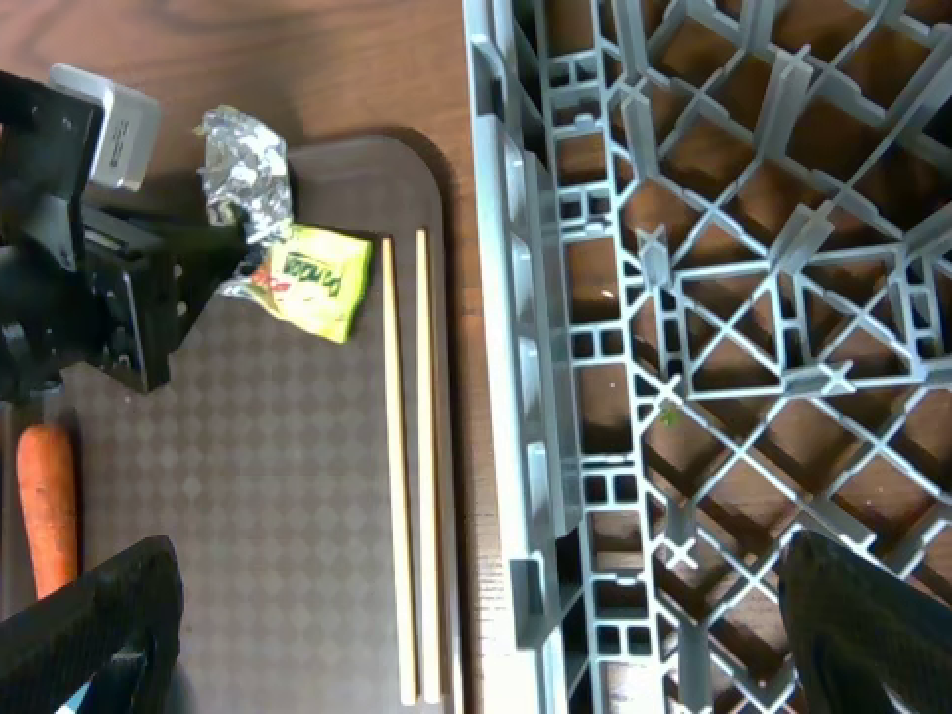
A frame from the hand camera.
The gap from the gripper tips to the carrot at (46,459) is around 390mm.
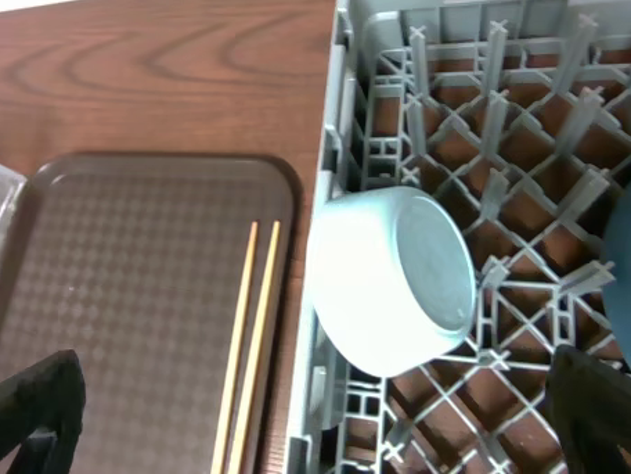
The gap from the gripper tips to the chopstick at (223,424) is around 297mm.
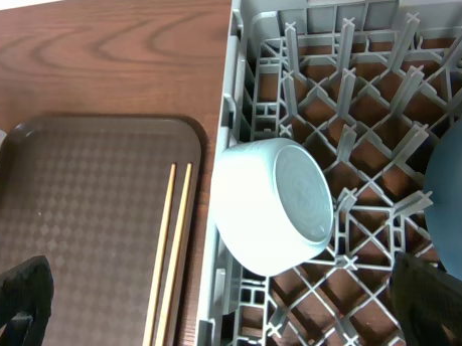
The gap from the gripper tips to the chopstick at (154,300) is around 295mm.
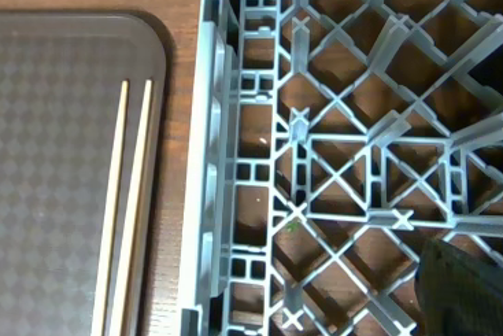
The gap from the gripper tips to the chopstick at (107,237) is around 265mm.
